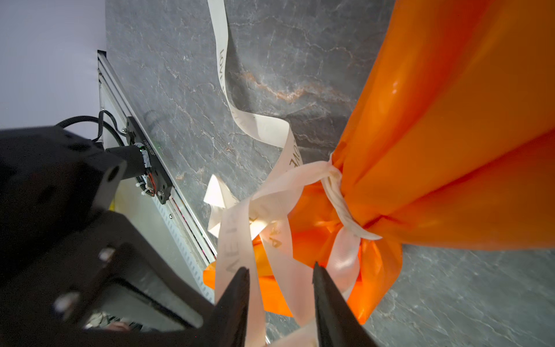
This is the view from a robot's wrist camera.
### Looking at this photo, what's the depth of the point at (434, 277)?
13.6 cm

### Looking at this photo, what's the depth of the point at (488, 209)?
6.2 cm

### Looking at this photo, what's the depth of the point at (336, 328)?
6.0 cm

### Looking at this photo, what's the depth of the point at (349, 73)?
14.4 cm

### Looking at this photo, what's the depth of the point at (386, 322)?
16.5 cm

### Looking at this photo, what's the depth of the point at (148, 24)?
31.4 cm

